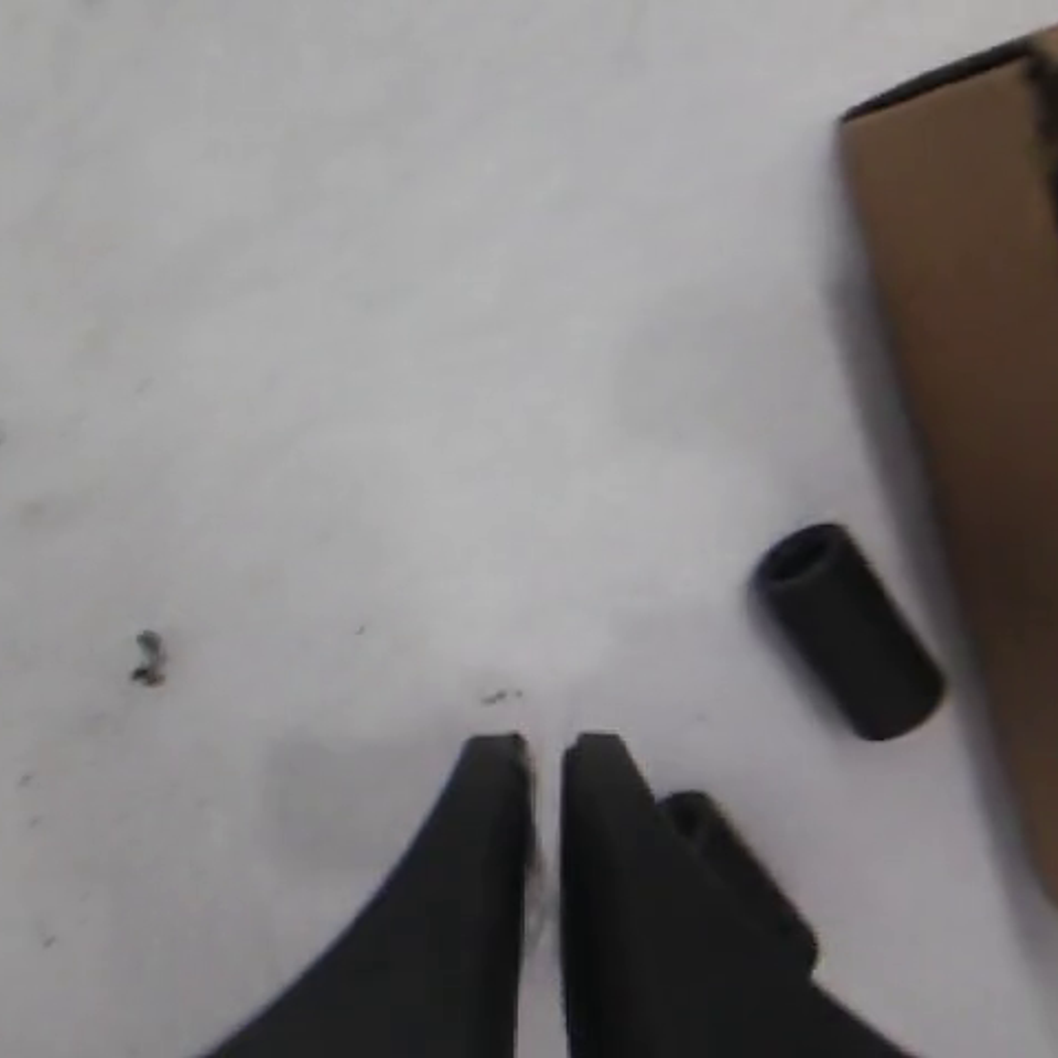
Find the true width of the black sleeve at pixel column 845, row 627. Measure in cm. 1.9 cm
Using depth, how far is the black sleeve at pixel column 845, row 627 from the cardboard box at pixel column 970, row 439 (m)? 0.036 m
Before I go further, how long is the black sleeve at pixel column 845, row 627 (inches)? 1.5 in
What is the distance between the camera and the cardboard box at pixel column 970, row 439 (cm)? 17.5 cm
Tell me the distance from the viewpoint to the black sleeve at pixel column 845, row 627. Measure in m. 0.178 m
